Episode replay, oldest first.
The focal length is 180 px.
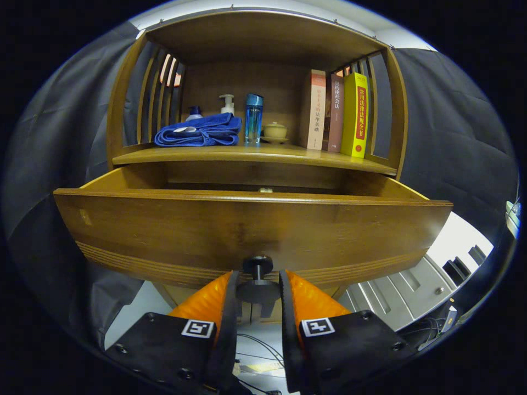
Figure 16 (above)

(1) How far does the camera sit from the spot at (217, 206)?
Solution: 0.128 meters
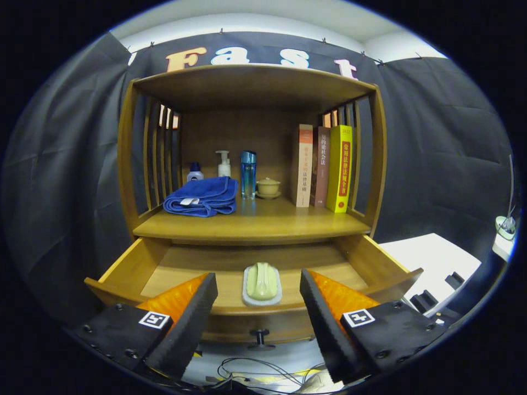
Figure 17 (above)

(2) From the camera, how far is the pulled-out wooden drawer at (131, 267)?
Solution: 0.260 meters
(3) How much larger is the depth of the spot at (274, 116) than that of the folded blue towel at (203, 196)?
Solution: 0.179 meters
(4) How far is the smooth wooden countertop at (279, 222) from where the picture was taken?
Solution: 0.409 meters
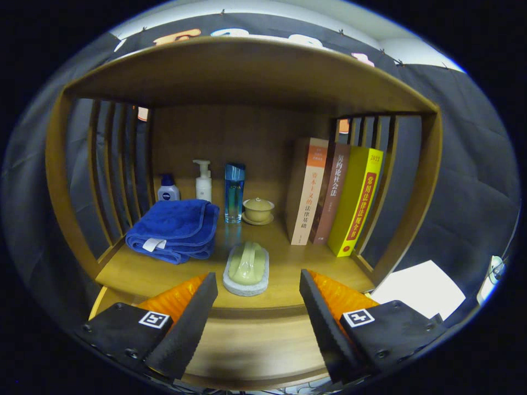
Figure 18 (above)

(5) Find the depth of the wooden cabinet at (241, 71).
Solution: 0.202 meters
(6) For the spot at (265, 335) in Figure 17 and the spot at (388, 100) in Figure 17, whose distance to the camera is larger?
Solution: the spot at (388, 100) in Figure 17
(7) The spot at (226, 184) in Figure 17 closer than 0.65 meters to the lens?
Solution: yes
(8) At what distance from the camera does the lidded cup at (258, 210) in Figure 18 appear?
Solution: 0.464 meters
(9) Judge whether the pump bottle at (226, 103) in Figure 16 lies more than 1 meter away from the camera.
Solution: no
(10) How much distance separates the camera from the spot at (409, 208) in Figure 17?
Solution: 1.096 meters
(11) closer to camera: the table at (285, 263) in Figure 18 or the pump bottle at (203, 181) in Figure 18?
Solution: the table
